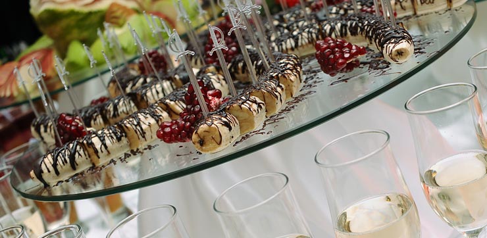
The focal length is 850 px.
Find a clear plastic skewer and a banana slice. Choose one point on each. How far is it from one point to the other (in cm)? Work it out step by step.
Clear plastic skewer: pixel (185, 60), depth ≈ 61.2 cm
Banana slice: pixel (216, 132), depth ≈ 62.7 cm
Difference across the image ≈ 5.6 cm
Depth difference = 62.7 - 61.2 = 1.5 cm
Total distance = √(difference across the image² + depth difference²) = √(5.6² + 1.5²) = 5.8 cm
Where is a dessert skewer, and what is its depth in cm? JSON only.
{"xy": [45, 103], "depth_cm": 72.1}
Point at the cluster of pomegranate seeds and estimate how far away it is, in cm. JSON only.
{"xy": [189, 115], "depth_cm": 68.3}
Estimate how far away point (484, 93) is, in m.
0.526
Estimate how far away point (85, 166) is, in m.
0.716
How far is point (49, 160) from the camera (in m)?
0.716
